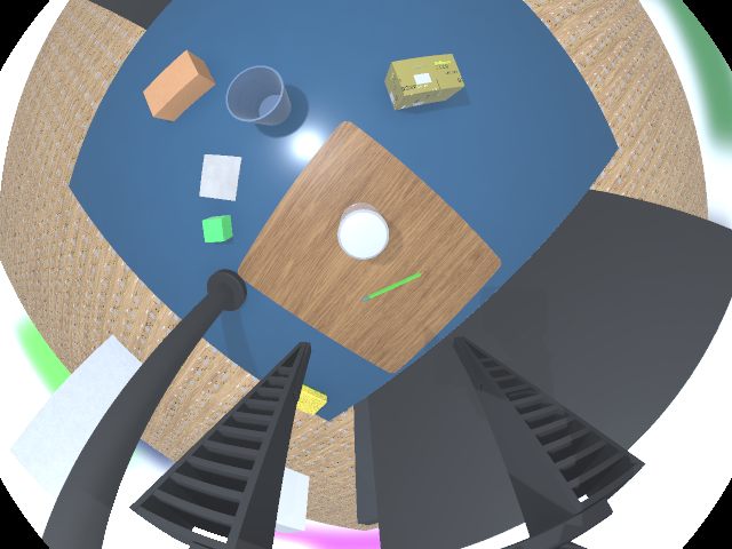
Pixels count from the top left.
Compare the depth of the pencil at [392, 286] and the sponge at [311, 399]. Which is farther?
The sponge
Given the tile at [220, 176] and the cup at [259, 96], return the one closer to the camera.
The cup
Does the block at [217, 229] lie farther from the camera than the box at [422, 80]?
Yes
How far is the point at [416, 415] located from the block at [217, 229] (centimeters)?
About 71.1 centimeters
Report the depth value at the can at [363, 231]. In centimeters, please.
About 36.4 centimeters
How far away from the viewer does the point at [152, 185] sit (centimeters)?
About 40.7 centimeters
